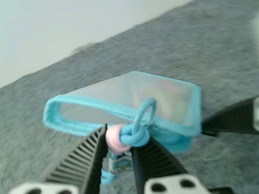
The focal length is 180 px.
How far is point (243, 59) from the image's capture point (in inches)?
11.16

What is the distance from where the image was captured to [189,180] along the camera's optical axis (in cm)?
7.5

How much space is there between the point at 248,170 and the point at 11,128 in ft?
1.165

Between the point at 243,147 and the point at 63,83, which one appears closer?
the point at 243,147

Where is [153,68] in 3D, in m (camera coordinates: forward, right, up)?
(0.319, 0.043, 0.051)

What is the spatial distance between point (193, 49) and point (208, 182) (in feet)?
0.713

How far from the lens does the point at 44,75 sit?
15.18 inches

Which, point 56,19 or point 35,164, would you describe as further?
point 56,19

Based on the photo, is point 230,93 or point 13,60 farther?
point 13,60

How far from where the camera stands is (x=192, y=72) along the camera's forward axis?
0.294 m

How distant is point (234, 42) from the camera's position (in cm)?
30.7

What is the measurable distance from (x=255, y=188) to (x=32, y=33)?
1.379 feet

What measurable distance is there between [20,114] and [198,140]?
303mm

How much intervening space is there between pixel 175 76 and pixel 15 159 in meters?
0.279

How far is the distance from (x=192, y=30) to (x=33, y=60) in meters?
0.328

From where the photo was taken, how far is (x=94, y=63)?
0.369 m

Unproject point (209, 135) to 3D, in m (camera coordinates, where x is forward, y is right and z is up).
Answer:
(0.228, 0.101, -0.047)

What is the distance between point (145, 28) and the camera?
1.298ft

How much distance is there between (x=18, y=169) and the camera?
26.7cm

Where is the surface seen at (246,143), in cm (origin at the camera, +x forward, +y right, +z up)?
(21.3, 13.6, -5.3)

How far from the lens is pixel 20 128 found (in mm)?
311
